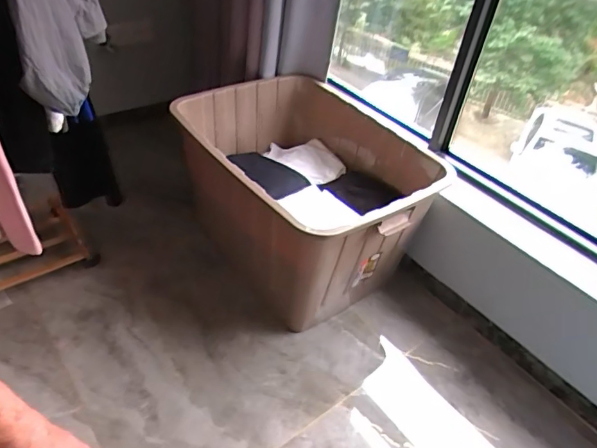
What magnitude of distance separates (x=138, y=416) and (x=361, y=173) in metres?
0.959

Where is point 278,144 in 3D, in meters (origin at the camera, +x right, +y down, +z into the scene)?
(-0.074, -0.294, 1.768)

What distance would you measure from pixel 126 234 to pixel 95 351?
0.527 m

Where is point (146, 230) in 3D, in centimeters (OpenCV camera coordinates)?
(-55.8, 2.2, 176.3)

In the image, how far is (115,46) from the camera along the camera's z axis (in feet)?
5.911

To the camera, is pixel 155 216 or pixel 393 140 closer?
pixel 393 140

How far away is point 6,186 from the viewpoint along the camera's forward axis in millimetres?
1078

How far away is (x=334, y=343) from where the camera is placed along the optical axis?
141.4 centimetres

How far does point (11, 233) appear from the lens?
1201mm

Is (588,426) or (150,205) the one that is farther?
(150,205)

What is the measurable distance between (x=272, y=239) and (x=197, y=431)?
1.863 feet

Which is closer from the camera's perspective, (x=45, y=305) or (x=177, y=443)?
(x=177, y=443)

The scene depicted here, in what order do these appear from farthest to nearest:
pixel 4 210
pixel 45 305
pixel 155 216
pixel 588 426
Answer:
pixel 155 216
pixel 45 305
pixel 588 426
pixel 4 210

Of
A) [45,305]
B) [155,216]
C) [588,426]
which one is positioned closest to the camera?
[588,426]

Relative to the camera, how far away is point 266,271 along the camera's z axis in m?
1.540

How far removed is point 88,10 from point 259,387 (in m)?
0.999

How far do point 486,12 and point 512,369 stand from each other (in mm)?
996

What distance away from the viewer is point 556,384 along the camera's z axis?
132.1 centimetres

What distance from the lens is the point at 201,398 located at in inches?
49.44

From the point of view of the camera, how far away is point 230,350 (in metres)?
1.350

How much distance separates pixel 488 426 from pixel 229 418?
2.230 ft

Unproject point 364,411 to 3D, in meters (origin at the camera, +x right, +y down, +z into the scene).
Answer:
(0.176, 0.498, 1.273)

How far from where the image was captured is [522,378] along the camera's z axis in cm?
139.0
